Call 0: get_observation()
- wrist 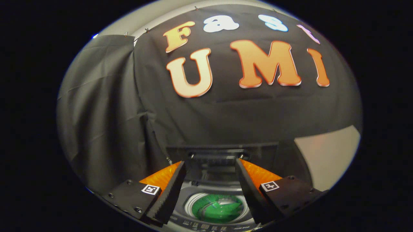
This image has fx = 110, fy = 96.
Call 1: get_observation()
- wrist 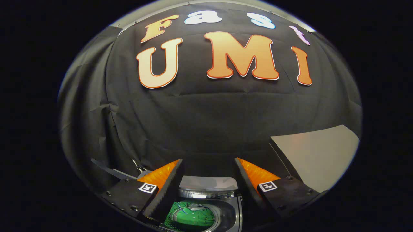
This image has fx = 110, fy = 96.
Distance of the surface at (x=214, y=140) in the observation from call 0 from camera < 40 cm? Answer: No
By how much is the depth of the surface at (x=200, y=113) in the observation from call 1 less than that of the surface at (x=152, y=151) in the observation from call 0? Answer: 20.2 cm
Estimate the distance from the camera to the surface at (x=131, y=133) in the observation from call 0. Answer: 61.1 cm
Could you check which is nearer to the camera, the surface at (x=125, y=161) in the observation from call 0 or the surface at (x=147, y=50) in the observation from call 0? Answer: The surface at (x=125, y=161) in the observation from call 0
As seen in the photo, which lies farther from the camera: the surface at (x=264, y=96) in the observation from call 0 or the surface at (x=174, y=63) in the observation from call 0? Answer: The surface at (x=174, y=63) in the observation from call 0
